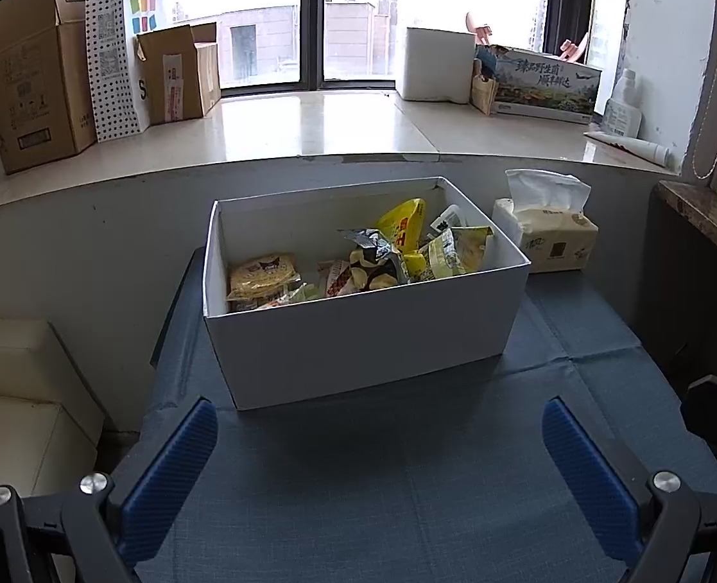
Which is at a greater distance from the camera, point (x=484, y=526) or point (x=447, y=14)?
point (x=447, y=14)

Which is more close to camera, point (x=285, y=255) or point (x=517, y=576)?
point (x=517, y=576)

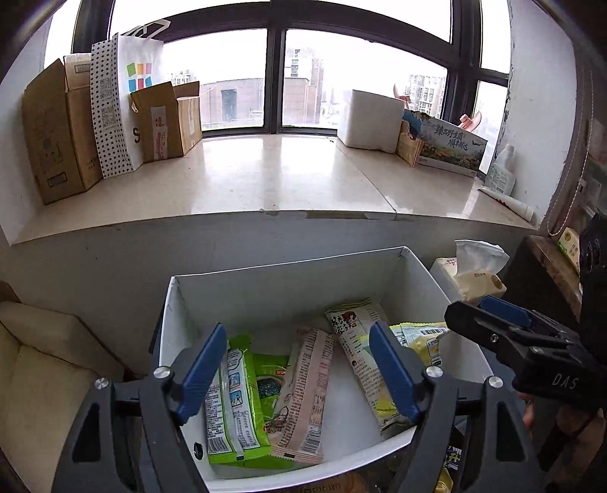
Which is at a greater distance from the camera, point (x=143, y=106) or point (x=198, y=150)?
point (x=198, y=150)

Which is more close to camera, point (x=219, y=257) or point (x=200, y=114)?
point (x=219, y=257)

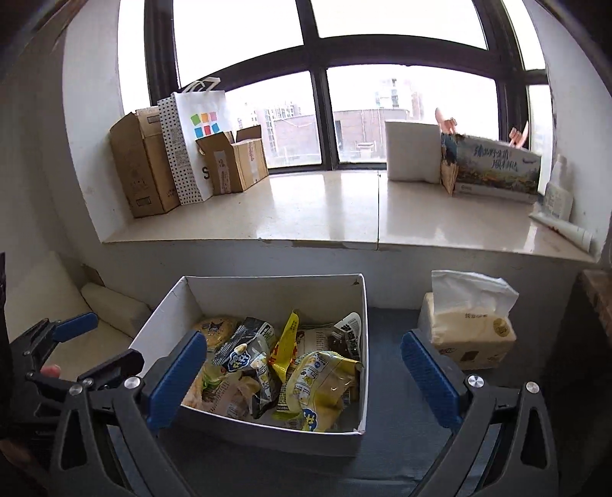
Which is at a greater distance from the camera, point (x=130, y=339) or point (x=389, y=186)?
point (x=130, y=339)

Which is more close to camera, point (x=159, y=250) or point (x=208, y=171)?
point (x=159, y=250)

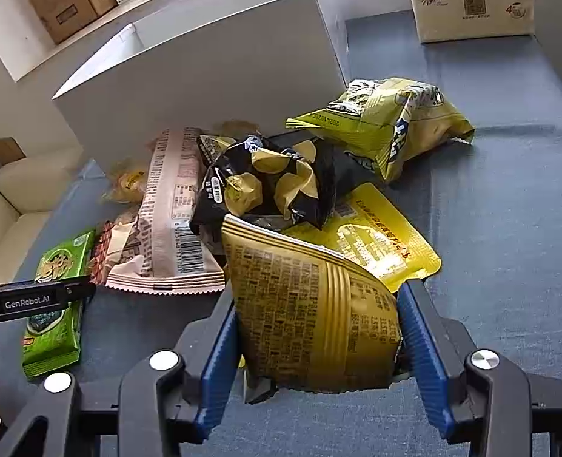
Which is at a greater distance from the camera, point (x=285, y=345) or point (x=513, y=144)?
point (x=513, y=144)

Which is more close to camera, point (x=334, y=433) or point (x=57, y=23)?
point (x=334, y=433)

